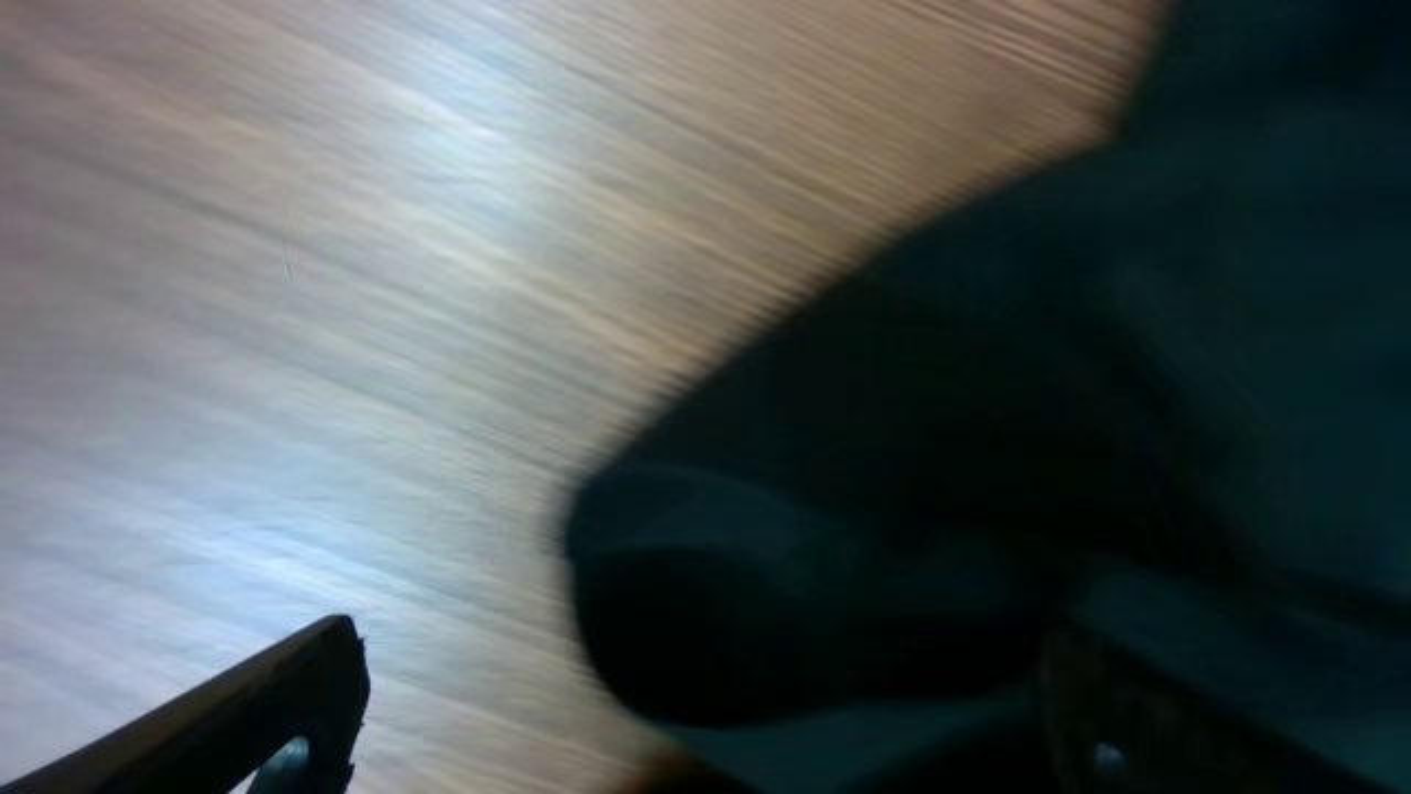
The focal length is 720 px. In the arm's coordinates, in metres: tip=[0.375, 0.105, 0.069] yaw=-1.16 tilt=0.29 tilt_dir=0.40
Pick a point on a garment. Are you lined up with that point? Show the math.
Garment: pixel (1094, 382)
Where the gripper would land: (701, 485)
Offset right in the picture ≈ 0.094 m
Offset up in the picture ≈ 0.026 m
Picture right, in the arm's axes = (cos(yaw), sin(yaw)) = (cos(-1.16), sin(-1.16)) = (0.399, -0.917)
Picture up, in the arm's axes = (-sin(yaw), cos(yaw)) = (0.917, 0.399)
Move = offset right · picture right + offset up · picture up = 0.094 · (0.399, -0.917) + 0.026 · (0.917, 0.399) = (0.061, -0.076) m
Goal = tip + move = (0.375, 0.105) + (0.061, -0.076) = (0.436, 0.029) m
Distance to move = √(0.061² + (-0.076)²) = 0.097 m
Lined up (within 0.02 m)? 0.097 ≥ 0.02, so no
